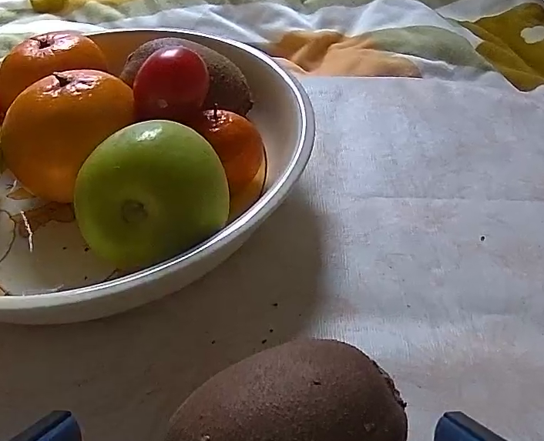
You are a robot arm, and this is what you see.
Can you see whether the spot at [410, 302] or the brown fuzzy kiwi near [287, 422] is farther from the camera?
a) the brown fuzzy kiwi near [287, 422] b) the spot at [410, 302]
b

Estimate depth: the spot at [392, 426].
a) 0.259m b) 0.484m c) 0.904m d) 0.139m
d

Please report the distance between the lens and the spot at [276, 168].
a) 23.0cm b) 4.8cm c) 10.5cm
a

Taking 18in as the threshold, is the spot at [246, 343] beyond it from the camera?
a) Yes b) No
b

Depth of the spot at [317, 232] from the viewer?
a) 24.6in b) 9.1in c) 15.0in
b

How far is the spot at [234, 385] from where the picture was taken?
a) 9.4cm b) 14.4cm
b

